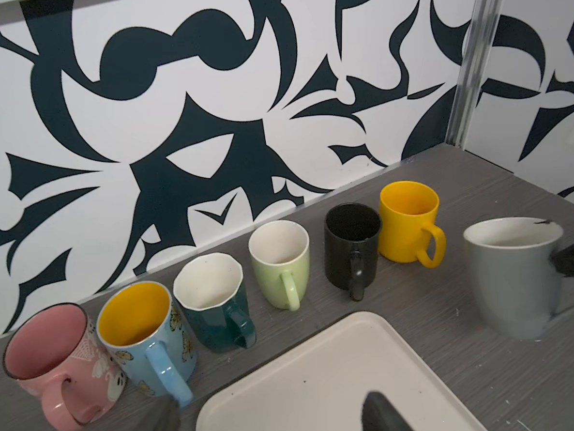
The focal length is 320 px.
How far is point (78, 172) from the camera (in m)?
0.48
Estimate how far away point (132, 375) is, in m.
0.37
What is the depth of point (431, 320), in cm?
44.3
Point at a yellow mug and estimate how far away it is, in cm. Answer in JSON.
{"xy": [401, 241], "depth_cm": 48.5}
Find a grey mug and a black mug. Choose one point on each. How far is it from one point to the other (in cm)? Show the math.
Grey mug: pixel (505, 275), depth ~ 31.5 cm
Black mug: pixel (353, 221), depth ~ 50.2 cm
Gap in the image plane ~ 11.0 cm
Depth gap = 50.2 - 31.5 = 18.7 cm
Total distance = sqrt(gap in the image plane**2 + depth gap**2) = sqrt(11.0**2 + 18.7**2) = 21.7 cm
